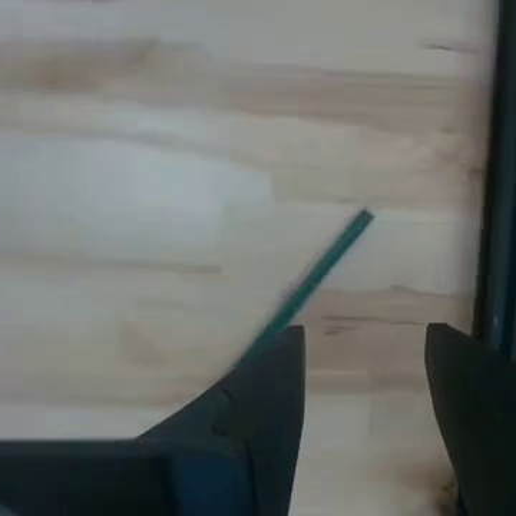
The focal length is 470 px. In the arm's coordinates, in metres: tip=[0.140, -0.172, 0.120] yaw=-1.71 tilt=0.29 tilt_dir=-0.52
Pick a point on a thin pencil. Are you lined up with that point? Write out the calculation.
Thin pencil: pixel (321, 271)
Going straight down, the gripper lands at: (312, 272)
Gap right in the picture ≈ 0.005 m
Gap up in the picture ≈ 0.001 m
Picture right, in the arm's axes = (cos(yaw), sin(yaw)) = (cos(-1.71), sin(-1.71)) = (-0.139, -0.990)
Picture up, in the arm's axes = (-sin(yaw), cos(yaw)) = (0.990, -0.139)
Move = gap right * picture right + gap up * picture up = 0.005 * (-0.139, -0.990) + 0.001 * (0.990, -0.139) = (0.000, -0.005) m
Target = tip + move = (0.140, -0.172) + (0.000, -0.005) = (0.140, -0.177) m
Length of the move = sqrt(0.000^2 + (-0.005)^2) = 0.005 m
Lined up (within 0.02 m)? 0.005 < 0.02, so yes
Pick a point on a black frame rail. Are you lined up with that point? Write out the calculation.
Black frame rail: pixel (515, 187)
Going straight down, the gripper lands at: (312, 272)
Gap right in the picture ≈ 0.107 m
Gap up in the picture ≈ 0.046 m
Picture right, in the arm's axes = (cos(yaw), sin(yaw)) = (cos(-1.71), sin(-1.71)) = (-0.139, -0.990)
Picture up, in the arm's axes = (-sin(yaw), cos(yaw)) = (0.990, -0.139)
Move = gap right * picture right + gap up * picture up = 0.107 * (-0.139, -0.990) + 0.046 * (0.990, -0.139) = (0.031, -0.112) m
Target = tip + move = (0.140, -0.172) + (0.031, -0.112) = (0.171, -0.284) m
Length of the move = sqrt(0.031^2 + (-0.112)^2) = 0.116 m
Lined up (within 0.02 m)? 0.116 >= 0.02, so no
